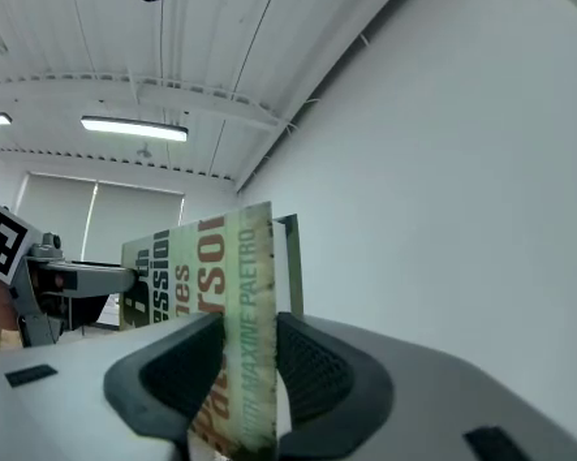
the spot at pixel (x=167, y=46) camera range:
1.01 metres
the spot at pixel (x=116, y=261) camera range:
2.58 metres
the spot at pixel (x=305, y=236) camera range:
1.63 metres
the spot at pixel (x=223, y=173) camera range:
3.31 metres
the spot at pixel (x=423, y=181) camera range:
0.81 metres
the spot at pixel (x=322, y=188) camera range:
1.49 metres
